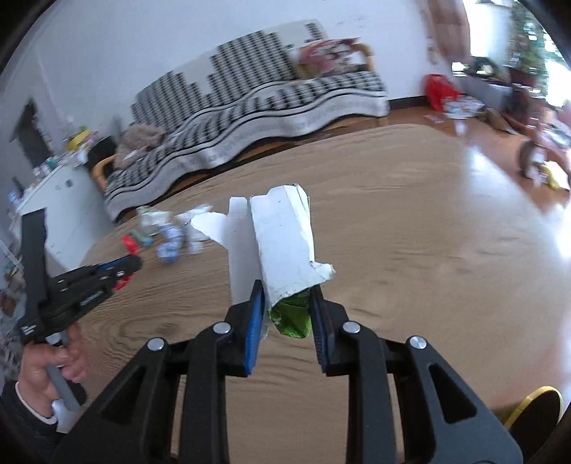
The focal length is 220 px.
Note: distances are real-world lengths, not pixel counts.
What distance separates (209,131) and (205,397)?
3.375 ft

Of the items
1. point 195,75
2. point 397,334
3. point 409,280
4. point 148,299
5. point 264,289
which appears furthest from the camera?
point 195,75

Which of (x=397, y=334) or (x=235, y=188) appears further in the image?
(x=235, y=188)

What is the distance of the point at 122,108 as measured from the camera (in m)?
1.10

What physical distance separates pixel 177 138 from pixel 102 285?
104.4 centimetres

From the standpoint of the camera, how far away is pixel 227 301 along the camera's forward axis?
247mm

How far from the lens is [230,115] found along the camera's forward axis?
0.88m

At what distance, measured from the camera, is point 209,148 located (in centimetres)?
88.0

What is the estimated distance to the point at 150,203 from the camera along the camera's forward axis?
1.00 metres

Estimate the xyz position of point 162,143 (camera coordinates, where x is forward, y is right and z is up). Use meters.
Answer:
(1.001, -0.690, 0.502)

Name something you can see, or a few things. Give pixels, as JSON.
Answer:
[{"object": "white cabinet", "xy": [60, 199]}]

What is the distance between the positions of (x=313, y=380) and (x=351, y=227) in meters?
0.18

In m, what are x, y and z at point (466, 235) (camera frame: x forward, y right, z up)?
(0.196, 0.215, -0.001)

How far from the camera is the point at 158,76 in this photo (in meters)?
1.05

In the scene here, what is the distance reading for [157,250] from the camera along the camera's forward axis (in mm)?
321

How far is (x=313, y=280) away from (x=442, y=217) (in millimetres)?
223

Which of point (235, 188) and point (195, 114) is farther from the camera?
point (195, 114)

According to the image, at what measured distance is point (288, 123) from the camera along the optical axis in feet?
2.83
